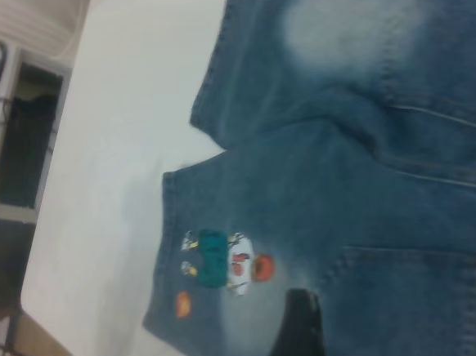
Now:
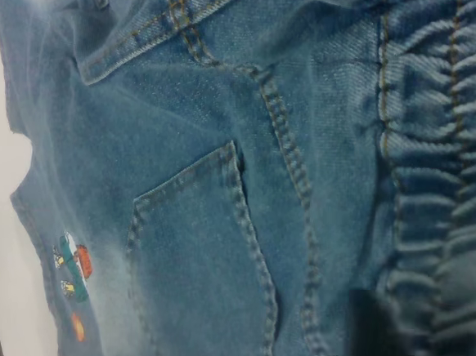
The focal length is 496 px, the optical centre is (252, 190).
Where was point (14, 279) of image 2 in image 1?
[92, 218]
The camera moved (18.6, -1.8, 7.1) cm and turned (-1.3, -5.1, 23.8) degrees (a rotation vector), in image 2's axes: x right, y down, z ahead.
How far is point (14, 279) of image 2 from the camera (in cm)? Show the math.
Same point in image 1: (92, 218)
Lens distortion: small
Corrected for the turn = (92, 218) rotated by (1.3, 5.1, -23.8) degrees = (160, 258)
Shift in x = 160 - 14 = 146 px
Pixels from centre = 160 - 252 = -92 px
Depth = (focal length × move right - pixels from centre × move ahead) / shift = (496 × 18.6 - (-92) × 7.1) / 146 = (9225.6 - (-653.2)) / 146 = 9878.8 / 146 = 67.7 cm
